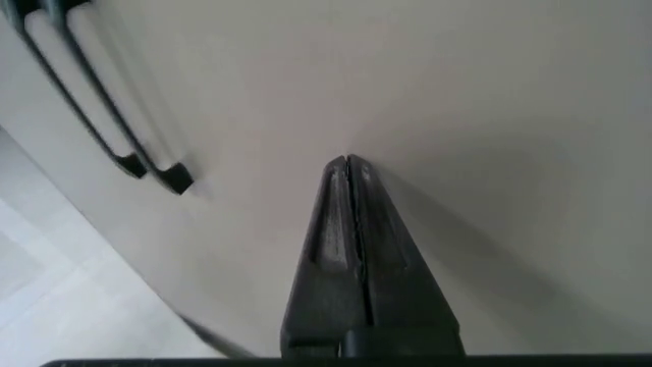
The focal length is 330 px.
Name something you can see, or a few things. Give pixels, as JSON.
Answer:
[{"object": "paired handles", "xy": [112, 122]}]

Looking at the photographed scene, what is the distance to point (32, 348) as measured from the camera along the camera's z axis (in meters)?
0.899
